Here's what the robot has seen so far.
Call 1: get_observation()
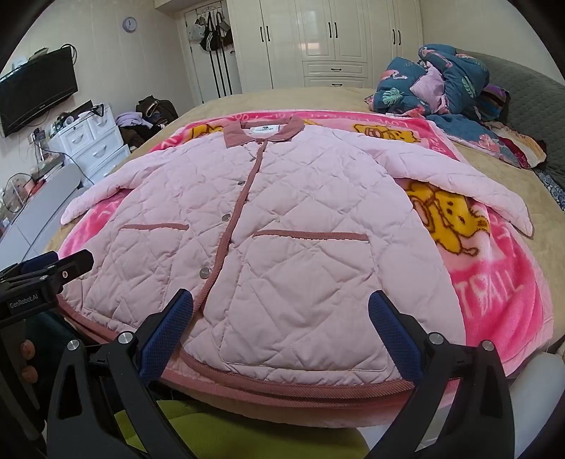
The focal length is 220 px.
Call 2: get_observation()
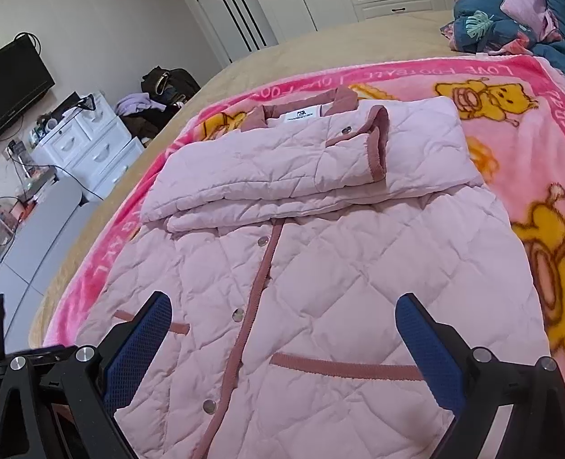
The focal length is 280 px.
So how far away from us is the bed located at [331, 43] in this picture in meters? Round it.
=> 1.03 meters
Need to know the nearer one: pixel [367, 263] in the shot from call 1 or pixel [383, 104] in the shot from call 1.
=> pixel [367, 263] in the shot from call 1
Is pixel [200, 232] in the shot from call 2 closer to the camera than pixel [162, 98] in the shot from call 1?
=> yep
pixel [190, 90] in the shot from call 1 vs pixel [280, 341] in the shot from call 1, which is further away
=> pixel [190, 90] in the shot from call 1
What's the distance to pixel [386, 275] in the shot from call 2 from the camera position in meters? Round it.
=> 0.24 meters
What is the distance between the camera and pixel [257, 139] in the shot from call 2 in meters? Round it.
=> 0.40 meters
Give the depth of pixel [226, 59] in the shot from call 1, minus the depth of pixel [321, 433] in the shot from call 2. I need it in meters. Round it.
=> 2.25 meters
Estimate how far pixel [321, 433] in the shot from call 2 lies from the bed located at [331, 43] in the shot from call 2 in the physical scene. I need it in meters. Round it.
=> 1.33 meters
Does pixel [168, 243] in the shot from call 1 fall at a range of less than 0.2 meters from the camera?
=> nope
